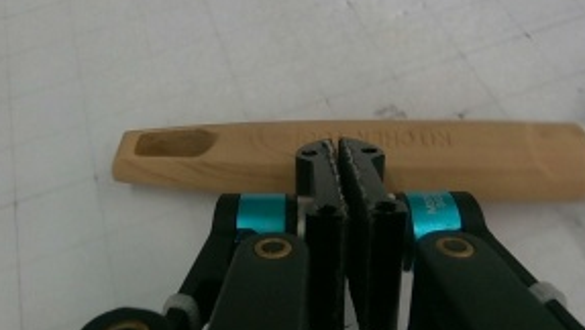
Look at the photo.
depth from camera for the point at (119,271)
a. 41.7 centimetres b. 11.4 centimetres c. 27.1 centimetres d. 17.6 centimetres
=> b
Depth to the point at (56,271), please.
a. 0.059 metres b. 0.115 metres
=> b
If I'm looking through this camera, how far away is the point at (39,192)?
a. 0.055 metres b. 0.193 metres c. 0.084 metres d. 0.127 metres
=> d
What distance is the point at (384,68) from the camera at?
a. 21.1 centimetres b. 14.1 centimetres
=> b
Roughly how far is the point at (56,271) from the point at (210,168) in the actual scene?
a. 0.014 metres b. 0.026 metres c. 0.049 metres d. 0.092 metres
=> c
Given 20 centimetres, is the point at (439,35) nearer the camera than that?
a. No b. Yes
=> b
